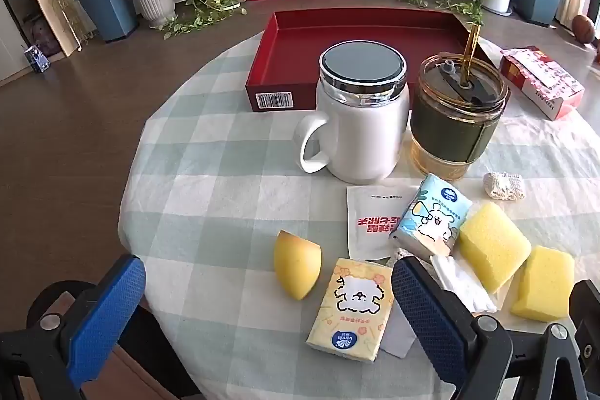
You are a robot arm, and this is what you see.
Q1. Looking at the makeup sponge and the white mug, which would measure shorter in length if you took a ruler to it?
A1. the makeup sponge

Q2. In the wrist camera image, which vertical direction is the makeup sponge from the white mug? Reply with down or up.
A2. down

